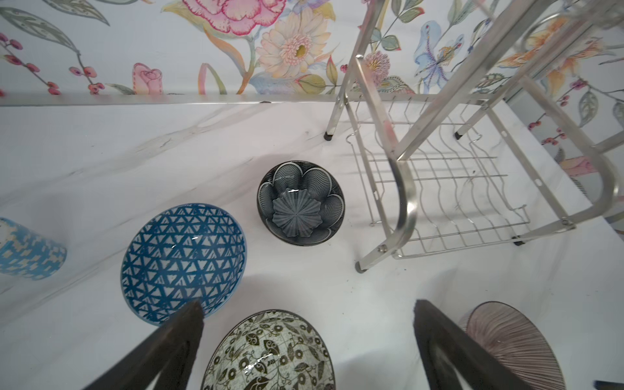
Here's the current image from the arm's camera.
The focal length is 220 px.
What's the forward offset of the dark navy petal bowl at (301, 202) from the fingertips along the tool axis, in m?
Roughly 0.225 metres ahead of the tips.
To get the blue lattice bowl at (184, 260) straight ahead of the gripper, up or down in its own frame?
For pointing at the blue lattice bowl at (184, 260), the required vertical shift in the end effector's frame is down.
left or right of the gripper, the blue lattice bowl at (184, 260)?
Left for the blue lattice bowl at (184, 260).
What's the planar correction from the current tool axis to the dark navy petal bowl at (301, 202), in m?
The sideways and vertical offset from the gripper's axis to the dark navy petal bowl at (301, 202) is 0.008 metres left and 0.076 metres down.
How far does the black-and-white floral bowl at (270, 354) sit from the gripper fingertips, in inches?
About 7.6 inches from the black-and-white floral bowl at (270, 354).
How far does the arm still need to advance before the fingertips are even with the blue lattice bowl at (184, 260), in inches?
5.6 inches ahead.
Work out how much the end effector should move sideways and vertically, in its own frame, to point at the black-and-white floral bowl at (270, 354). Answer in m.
The sideways and vertical offset from the gripper's axis to the black-and-white floral bowl at (270, 354) is 0.041 metres left and 0.171 metres down.
